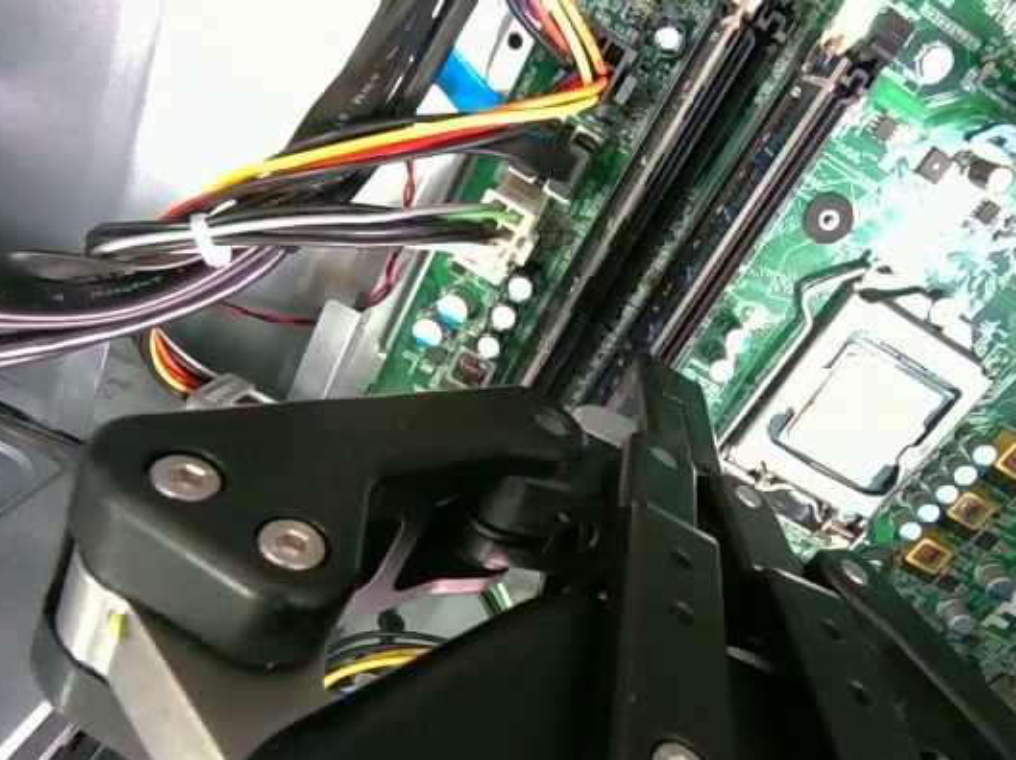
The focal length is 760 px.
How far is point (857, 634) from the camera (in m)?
0.098
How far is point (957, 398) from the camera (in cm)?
20.0
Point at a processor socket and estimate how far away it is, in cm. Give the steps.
Position in the image: (876, 388)
Edge pixels: (797, 487), (926, 323)
Span in the image = sqrt((926 - 797)^2 + (487 - 323)^2) = 209 px
Real span: about 5.5 cm
Depth = focal length * real span / span in the image = 760 * 5.5 / 209 = 20.0 cm
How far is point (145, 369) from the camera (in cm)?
19.9
